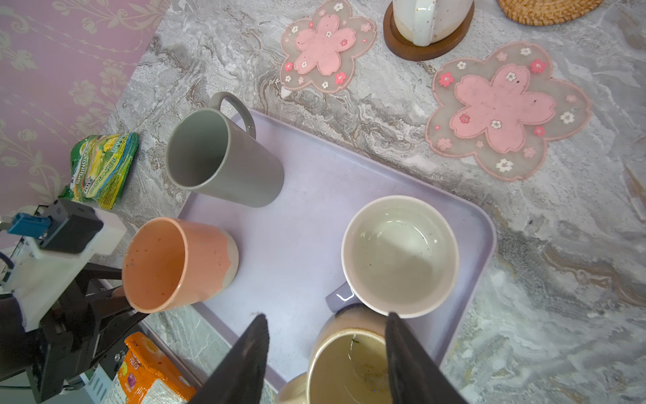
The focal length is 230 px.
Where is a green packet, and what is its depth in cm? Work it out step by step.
Position in the image: (102, 155)
Edges: (91, 199), (108, 135)
Size in pixels = sqrt((108 - 91)^2 + (199 - 135)^2) = 66 px
True size ≈ 11.7 cm
Depth = focal length * true size / size in pixels = 230 * 11.7 / 66 = 40.8 cm
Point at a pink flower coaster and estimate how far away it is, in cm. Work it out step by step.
Position in the image: (508, 108)
Edges: (452, 61), (544, 160)
Size in pixels = sqrt((544 - 452)^2 + (160 - 61)^2) = 135 px
True size ≈ 14.8 cm
Depth = focal length * true size / size in pixels = 230 * 14.8 / 135 = 25.2 cm
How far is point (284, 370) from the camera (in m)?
0.27
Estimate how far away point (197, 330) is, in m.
0.31
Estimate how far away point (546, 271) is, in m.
0.22
